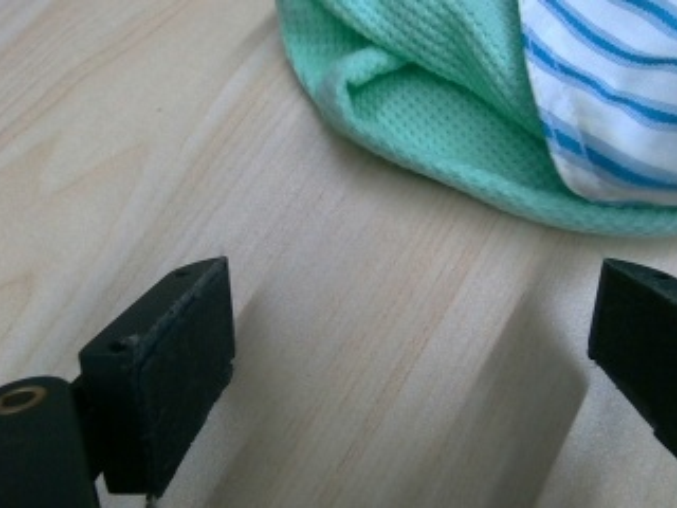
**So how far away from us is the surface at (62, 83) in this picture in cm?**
13.3

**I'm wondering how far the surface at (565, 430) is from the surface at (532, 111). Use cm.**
7.6

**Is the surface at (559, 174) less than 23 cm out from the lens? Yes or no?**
Yes.

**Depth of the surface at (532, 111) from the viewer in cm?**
11.1

